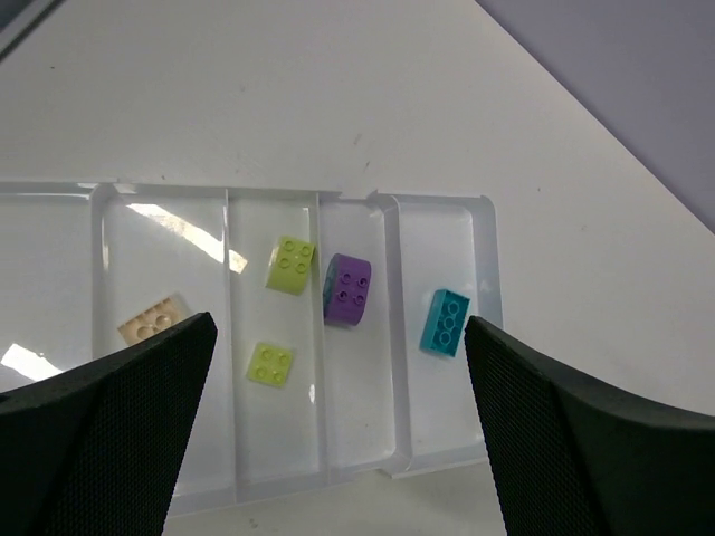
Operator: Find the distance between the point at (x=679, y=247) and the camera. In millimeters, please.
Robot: Approximately 604 mm
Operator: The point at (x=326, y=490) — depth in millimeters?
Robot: Approximately 415 mm
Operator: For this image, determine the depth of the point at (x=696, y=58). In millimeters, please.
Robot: Approximately 450 mm
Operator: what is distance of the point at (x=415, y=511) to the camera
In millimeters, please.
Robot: Approximately 441 mm
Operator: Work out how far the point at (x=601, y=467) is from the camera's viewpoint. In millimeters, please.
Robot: Approximately 71 mm
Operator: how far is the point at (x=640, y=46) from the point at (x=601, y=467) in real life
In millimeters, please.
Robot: Approximately 552 mm
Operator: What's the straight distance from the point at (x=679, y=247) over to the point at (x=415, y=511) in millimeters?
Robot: Approximately 508 mm
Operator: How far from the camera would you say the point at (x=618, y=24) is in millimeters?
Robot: Approximately 461 mm
